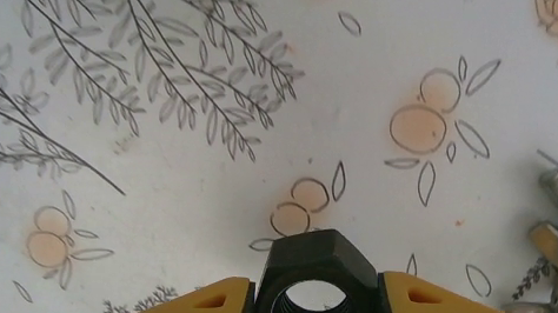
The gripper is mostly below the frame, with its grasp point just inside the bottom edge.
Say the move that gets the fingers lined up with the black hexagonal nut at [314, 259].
left by 0.0 centimeters, then up by 1.2 centimeters
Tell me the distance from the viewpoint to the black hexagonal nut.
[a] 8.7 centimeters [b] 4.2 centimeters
[a] 8.7 centimeters
